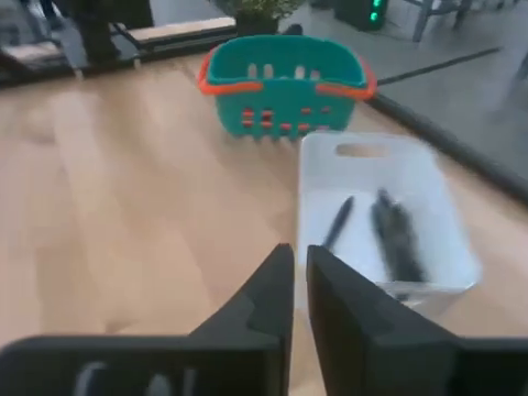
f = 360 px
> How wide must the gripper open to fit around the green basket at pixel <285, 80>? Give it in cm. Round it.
24 centimetres
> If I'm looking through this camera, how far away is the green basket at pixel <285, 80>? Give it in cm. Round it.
45 centimetres
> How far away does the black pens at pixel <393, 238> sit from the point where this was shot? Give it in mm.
391 millimetres
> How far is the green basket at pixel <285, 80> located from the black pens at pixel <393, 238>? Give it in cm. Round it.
23 centimetres
